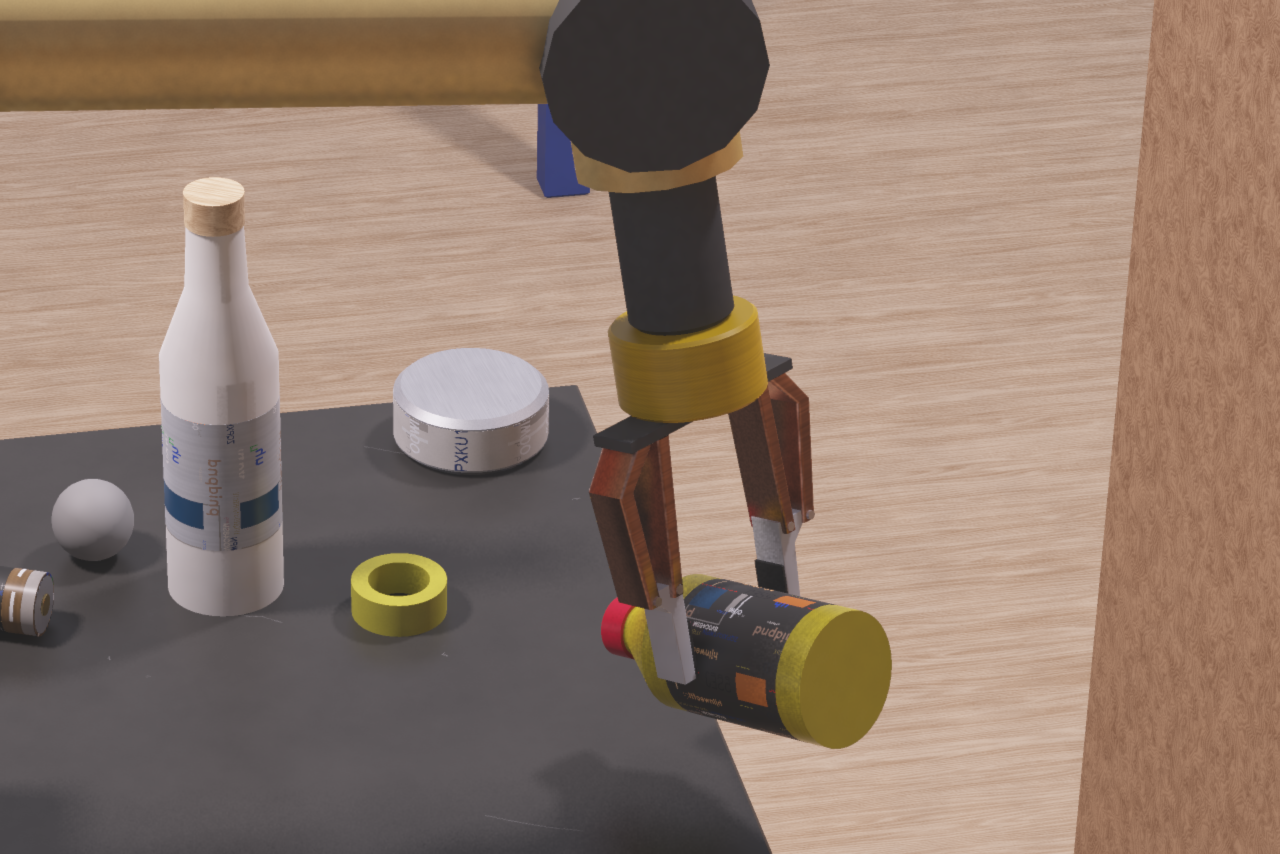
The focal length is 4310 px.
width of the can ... 8cm.
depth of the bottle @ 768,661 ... 200cm.
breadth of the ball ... 4cm.
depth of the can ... 233cm.
